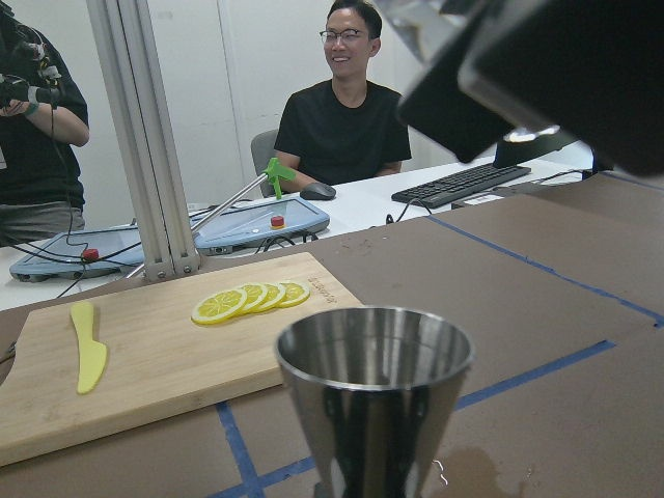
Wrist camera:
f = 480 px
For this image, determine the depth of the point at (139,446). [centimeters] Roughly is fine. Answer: 35 centimeters
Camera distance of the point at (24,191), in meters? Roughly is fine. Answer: 1.35 meters
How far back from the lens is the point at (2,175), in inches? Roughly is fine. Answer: 52 inches
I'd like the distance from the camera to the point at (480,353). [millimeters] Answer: 422 millimeters
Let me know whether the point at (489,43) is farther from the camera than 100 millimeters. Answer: nope
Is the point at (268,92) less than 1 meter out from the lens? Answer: nope
